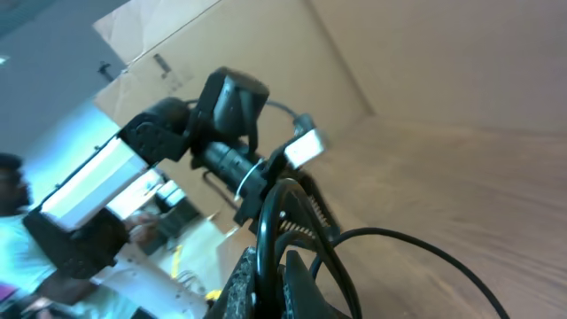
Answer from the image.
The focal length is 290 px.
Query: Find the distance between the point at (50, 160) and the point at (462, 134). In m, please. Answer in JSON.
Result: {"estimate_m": 3.321}
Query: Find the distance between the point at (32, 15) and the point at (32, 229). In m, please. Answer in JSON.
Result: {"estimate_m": 3.134}
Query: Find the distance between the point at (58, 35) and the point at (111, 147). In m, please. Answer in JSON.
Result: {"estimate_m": 3.106}
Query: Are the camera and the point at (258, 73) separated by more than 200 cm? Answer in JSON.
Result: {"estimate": false}
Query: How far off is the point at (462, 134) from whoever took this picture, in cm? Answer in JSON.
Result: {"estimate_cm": 72.8}
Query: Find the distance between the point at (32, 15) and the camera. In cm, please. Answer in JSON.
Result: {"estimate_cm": 250.7}
